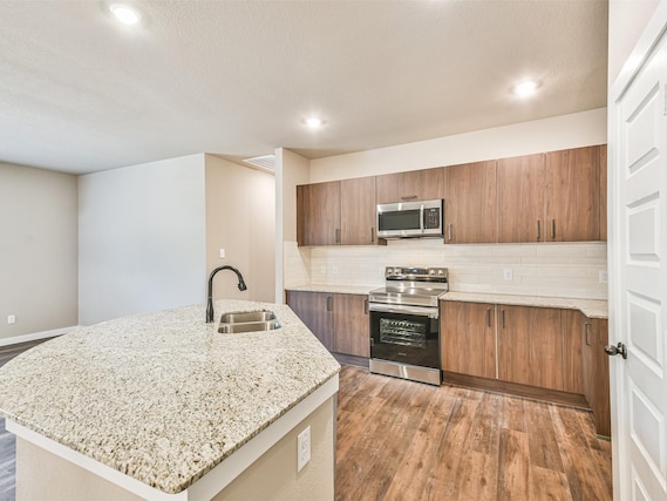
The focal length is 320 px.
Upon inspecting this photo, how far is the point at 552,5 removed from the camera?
166 cm

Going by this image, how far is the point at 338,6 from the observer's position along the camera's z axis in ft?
5.44

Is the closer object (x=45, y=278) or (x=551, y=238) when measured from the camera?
(x=551, y=238)

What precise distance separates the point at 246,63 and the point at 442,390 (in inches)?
125

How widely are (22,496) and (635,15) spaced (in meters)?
2.77

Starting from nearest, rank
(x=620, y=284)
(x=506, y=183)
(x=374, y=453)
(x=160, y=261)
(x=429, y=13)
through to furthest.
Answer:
1. (x=620, y=284)
2. (x=429, y=13)
3. (x=374, y=453)
4. (x=506, y=183)
5. (x=160, y=261)

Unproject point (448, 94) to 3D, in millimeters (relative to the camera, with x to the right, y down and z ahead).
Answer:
(932, -1266, 2600)

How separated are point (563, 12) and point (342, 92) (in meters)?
1.43

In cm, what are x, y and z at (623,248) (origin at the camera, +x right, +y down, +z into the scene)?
(124, -1, 137)

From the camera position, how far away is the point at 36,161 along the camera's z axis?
4.42 meters

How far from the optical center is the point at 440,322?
3.09m

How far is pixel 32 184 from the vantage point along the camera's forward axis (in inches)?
187

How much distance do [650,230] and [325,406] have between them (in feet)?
4.28

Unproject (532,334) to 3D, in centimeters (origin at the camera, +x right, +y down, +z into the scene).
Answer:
(169, 72, 273)

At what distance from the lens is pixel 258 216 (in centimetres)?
502

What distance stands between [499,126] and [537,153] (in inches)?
18.8

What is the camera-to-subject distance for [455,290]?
3.50 m

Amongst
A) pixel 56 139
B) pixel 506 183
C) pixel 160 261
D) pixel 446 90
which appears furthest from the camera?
pixel 160 261

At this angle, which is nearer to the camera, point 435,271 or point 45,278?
point 435,271

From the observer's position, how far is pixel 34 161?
4.42 metres

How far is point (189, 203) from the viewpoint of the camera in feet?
13.9

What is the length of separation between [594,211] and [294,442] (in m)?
2.96

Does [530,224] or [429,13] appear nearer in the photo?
[429,13]
